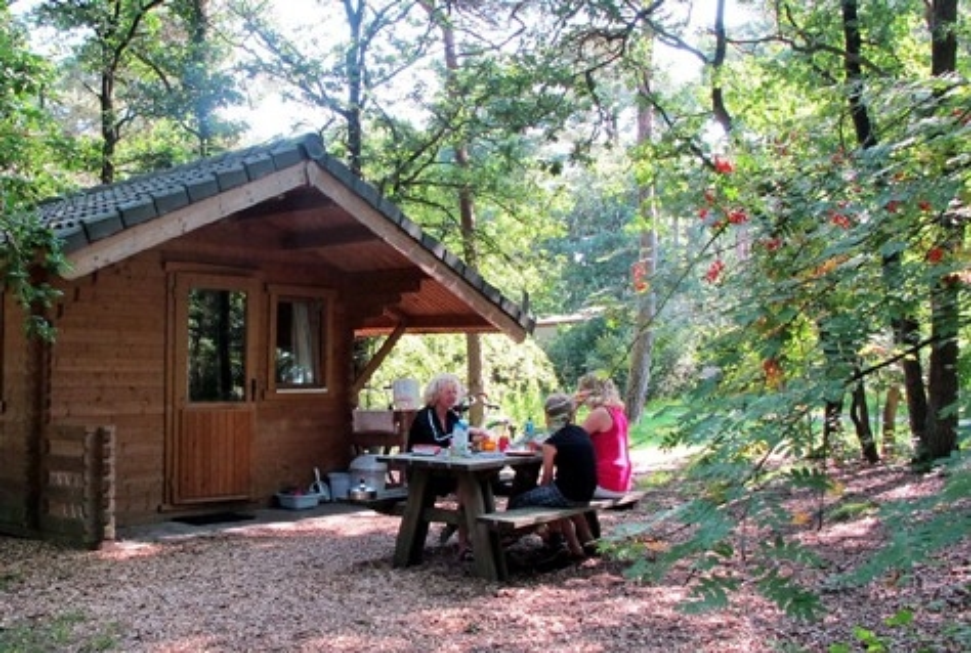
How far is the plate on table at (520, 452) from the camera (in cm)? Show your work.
Opposite edges: (504, 452), (537, 452)
Real span ≈ 25.2 cm
Span in pixels = 537 - 504 = 33 px
Focal length ≈ 930 px
Distance = focal length × real span / span in pixels = 930 × 25.2 / 33 = 710.2 cm
